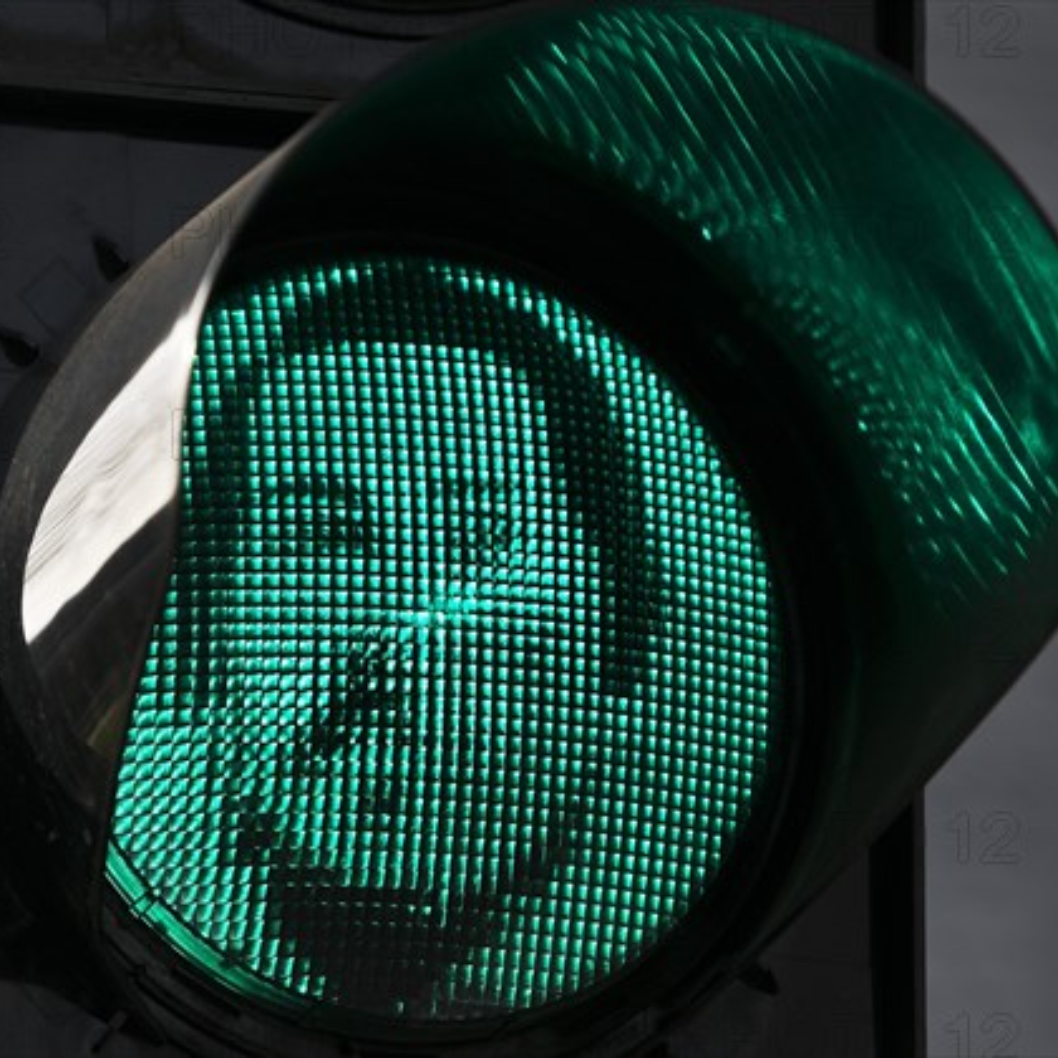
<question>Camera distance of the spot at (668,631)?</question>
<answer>4.2 ft</answer>
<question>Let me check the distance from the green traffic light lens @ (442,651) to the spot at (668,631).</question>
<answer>0.3 ft</answer>
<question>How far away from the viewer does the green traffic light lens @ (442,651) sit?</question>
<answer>4.1 ft</answer>
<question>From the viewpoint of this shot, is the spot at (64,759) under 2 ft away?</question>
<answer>No</answer>
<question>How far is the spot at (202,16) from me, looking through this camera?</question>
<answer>4.3 ft</answer>
